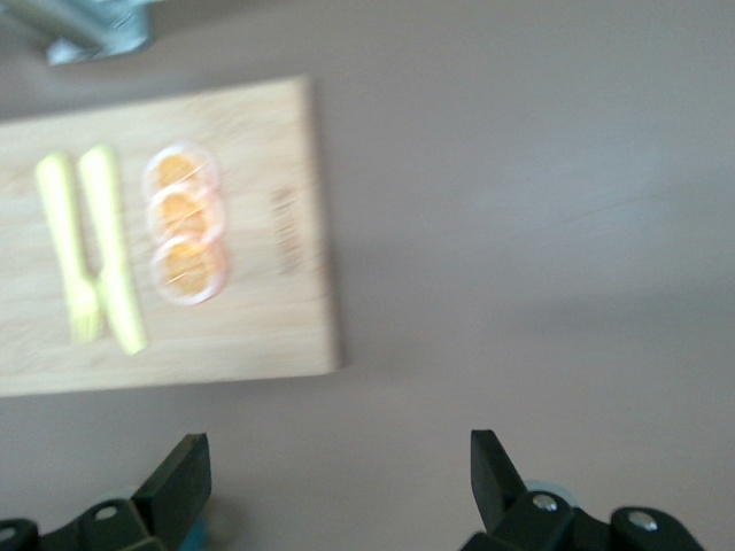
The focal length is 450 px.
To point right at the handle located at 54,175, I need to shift 247 mm to the left and 120 mm up.
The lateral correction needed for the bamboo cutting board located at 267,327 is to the left.
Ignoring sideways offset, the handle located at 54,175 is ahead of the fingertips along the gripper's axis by 216 mm.
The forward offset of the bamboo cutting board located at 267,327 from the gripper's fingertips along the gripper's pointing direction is 205 mm.
